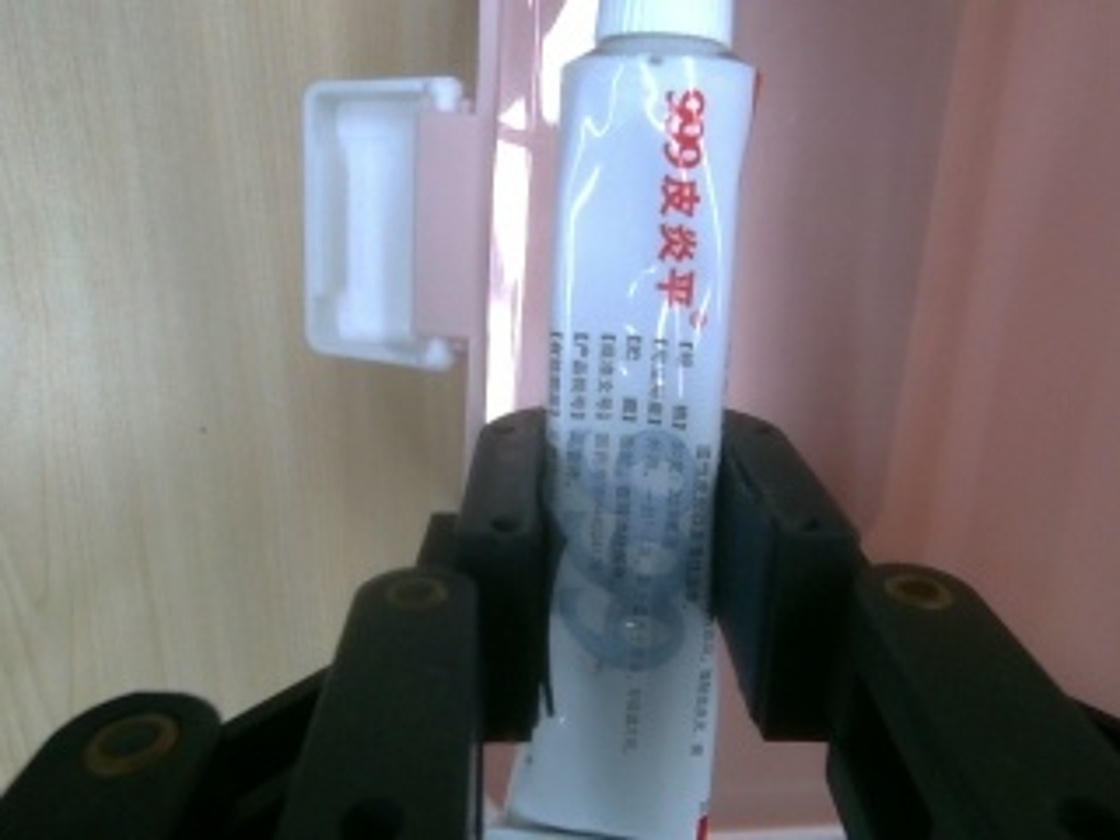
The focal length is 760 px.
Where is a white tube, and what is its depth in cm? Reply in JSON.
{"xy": [610, 778], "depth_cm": 8.7}
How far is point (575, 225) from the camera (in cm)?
7.1
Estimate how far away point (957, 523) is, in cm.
23.7
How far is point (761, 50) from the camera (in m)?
0.233
